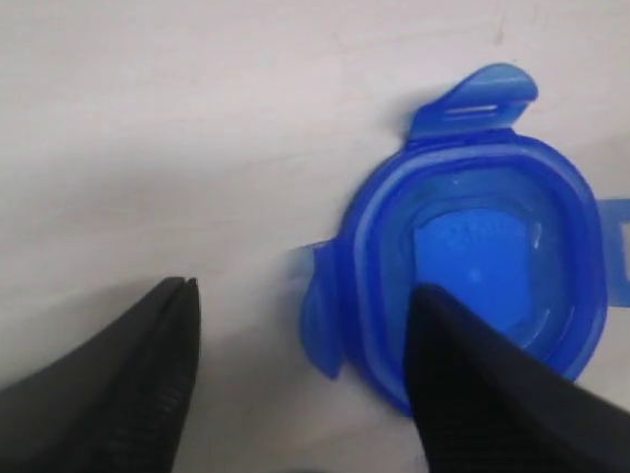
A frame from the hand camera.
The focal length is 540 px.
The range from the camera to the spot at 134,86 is 132 mm.
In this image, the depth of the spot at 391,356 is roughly 151 mm.
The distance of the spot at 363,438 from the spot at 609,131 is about 119 mm.
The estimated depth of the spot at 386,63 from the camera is 149 mm.
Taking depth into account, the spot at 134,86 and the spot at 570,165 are 125 mm apart.
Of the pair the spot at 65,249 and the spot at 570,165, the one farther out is the spot at 570,165.
